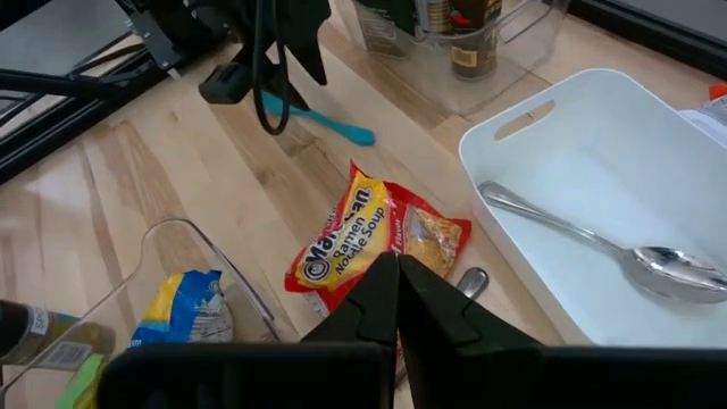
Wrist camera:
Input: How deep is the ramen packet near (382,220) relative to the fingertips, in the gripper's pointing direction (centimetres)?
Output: About 16.9 centimetres
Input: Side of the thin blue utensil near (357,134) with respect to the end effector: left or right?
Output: Left
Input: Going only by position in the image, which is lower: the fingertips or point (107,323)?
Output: Point (107,323)
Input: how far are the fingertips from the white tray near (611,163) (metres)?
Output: About 0.296 metres
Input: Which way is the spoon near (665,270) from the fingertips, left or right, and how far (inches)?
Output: Right: 7.9 inches
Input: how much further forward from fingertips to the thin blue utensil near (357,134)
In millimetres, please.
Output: About 316 millimetres
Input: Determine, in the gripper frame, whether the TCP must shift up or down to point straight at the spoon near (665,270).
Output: Down
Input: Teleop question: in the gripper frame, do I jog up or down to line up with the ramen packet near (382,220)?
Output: Down
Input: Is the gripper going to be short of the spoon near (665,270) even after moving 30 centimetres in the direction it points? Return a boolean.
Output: False
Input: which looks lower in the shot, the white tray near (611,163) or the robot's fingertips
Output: The robot's fingertips
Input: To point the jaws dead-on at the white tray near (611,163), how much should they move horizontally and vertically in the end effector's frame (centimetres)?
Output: Right: 20.3 centimetres / down: 2.0 centimetres
